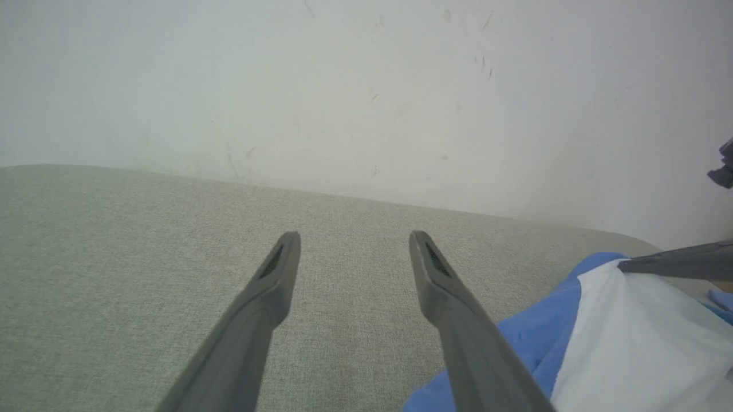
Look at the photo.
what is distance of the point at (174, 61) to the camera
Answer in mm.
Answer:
421
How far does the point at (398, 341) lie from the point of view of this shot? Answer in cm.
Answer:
20.0
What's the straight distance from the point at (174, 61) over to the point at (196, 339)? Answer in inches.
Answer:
16.9
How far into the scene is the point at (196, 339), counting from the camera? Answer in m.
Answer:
0.177
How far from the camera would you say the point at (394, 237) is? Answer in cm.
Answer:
32.0
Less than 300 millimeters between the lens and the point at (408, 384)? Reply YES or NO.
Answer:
YES.
